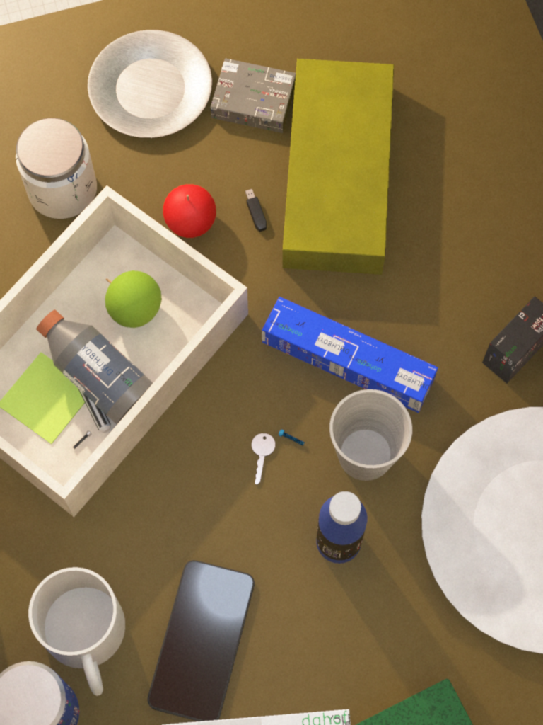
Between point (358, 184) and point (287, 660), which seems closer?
point (287, 660)

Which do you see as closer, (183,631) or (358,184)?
(183,631)

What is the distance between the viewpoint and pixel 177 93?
5.527 ft

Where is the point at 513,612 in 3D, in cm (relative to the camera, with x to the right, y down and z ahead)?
(25.2, 26.0, 145.9)

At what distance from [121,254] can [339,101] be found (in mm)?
309

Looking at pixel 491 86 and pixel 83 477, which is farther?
pixel 491 86

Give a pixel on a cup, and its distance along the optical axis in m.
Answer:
[370, 432], 1.534 m

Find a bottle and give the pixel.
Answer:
(341, 527)

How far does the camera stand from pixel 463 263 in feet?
5.282

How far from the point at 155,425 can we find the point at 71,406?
0.095m

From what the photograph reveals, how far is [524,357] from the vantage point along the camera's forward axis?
4.995 feet

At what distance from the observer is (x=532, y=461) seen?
4.996 ft

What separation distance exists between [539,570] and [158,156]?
64.7 cm

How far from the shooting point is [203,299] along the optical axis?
5.221 ft

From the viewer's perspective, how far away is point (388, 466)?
144.6 cm

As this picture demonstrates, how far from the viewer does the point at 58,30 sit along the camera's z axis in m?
1.721

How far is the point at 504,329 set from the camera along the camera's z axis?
59.59 inches

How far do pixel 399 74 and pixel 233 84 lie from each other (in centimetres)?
20.3

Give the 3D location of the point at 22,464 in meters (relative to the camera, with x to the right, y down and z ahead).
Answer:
(-0.257, 0.105, 1.449)
